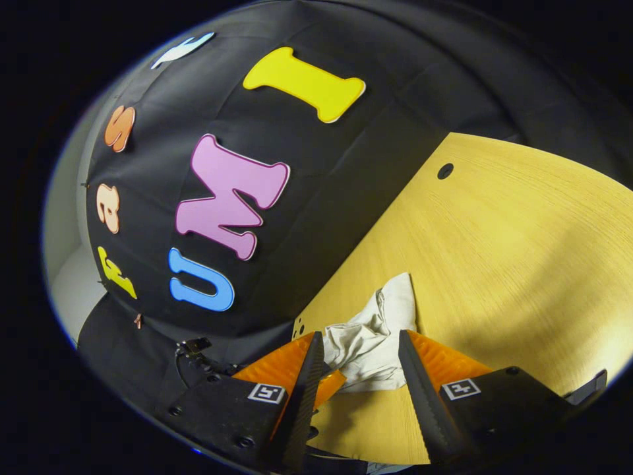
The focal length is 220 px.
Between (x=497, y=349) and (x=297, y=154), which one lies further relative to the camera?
(x=297, y=154)

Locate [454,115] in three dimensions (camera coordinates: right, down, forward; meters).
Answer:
(0.394, -0.434, 0.436)

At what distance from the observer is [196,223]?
1.873 feet

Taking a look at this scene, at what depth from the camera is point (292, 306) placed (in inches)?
33.17

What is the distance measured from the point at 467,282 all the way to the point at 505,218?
0.434ft

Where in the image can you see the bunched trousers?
(371, 336)

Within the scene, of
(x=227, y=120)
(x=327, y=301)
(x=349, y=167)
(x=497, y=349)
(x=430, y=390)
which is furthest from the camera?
(x=327, y=301)

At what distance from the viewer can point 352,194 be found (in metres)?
0.586

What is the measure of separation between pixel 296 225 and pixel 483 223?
48.8 centimetres

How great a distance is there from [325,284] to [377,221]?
0.335m

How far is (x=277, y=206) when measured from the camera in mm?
573

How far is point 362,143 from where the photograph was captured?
495 mm

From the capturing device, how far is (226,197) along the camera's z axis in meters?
0.535

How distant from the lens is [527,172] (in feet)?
0.667

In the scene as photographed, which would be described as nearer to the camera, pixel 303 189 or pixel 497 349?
pixel 497 349

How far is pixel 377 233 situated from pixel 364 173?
206 millimetres

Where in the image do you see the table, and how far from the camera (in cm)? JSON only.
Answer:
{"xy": [527, 251], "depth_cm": 16.8}

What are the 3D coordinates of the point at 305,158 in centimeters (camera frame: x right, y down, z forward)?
(-3.4, -22.5, 50.2)

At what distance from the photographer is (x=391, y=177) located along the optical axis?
1.862ft
